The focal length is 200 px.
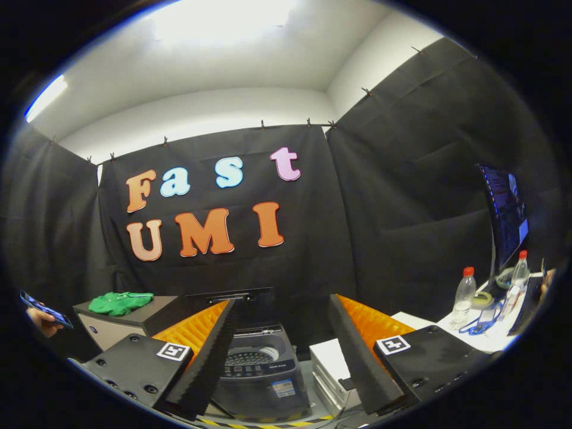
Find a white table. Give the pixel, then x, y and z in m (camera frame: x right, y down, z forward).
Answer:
(419, 321), at (0.658, 0.582, 0.636)

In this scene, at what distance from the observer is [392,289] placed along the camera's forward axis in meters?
1.087

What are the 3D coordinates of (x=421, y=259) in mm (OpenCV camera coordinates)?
(810, 295, 930)

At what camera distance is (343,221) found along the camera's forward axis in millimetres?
1369

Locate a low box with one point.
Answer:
(133,321)

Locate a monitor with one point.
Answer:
(505, 218)

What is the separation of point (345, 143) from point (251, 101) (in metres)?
1.520

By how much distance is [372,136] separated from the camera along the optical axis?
47.02 inches

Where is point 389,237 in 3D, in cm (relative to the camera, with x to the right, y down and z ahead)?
(68.1, 16.6, 115.1)

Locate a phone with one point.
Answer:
[44,308]

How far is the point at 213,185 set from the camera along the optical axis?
4.260ft

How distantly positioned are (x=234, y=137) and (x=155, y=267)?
1.290m

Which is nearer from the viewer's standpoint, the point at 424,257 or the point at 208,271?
the point at 424,257

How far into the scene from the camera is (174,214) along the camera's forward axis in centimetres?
121.0

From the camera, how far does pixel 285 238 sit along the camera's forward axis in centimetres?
127.3

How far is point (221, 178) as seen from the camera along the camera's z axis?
1.316 meters

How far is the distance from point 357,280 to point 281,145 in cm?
135.1

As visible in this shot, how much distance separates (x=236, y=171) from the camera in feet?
4.413

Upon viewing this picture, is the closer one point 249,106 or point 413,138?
point 413,138

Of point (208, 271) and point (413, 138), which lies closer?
point (413, 138)

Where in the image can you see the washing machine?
(258, 375)

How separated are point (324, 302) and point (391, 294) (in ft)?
1.570
